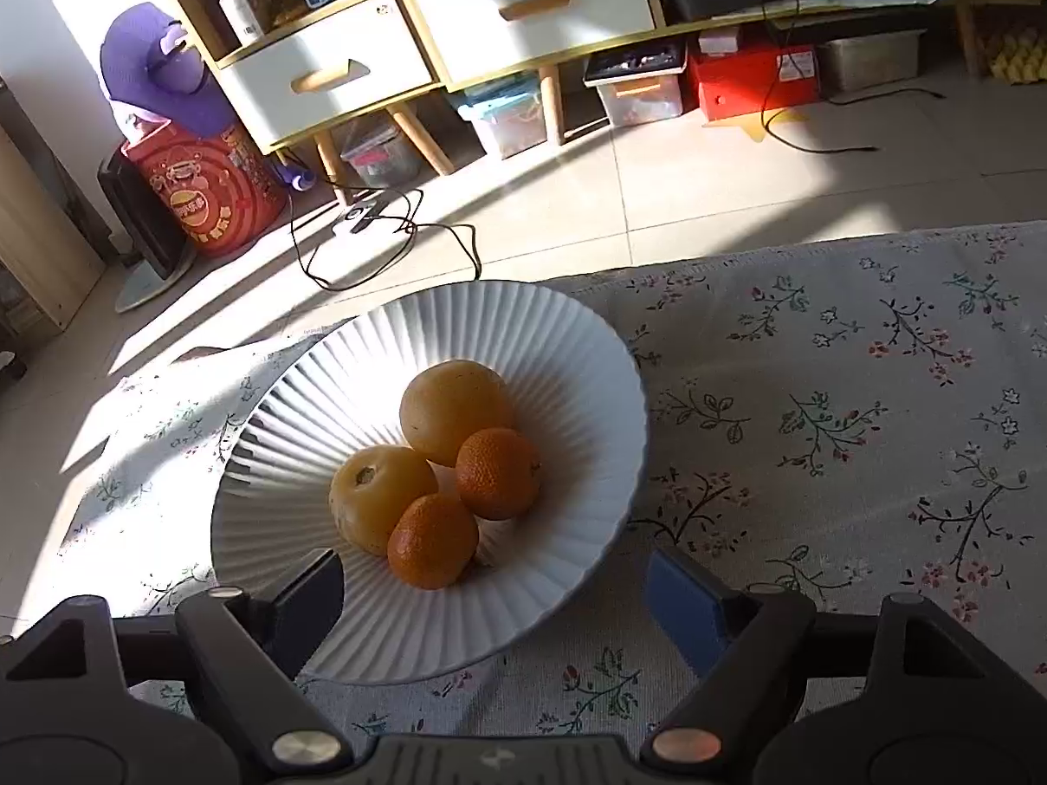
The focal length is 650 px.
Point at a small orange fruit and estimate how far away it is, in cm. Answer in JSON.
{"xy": [436, 538], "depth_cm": 23.6}
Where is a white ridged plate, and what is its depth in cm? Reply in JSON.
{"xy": [570, 373], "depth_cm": 28.6}
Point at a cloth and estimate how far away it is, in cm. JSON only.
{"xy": [955, 417], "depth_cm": 22.8}
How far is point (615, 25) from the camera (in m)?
0.902
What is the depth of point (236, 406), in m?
0.397
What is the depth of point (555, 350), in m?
0.295
